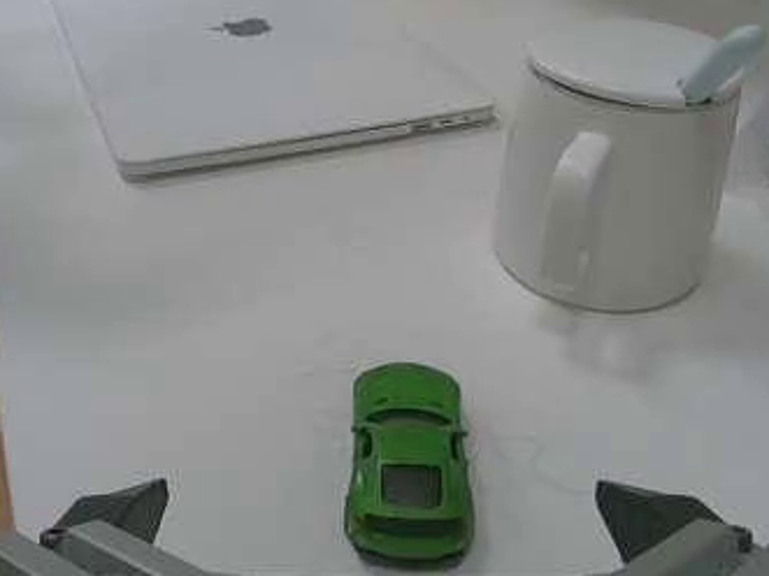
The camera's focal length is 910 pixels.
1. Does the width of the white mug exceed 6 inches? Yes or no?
no
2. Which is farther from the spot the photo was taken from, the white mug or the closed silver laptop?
the closed silver laptop
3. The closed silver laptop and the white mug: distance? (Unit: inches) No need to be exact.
10 inches
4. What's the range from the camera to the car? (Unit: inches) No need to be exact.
11 inches
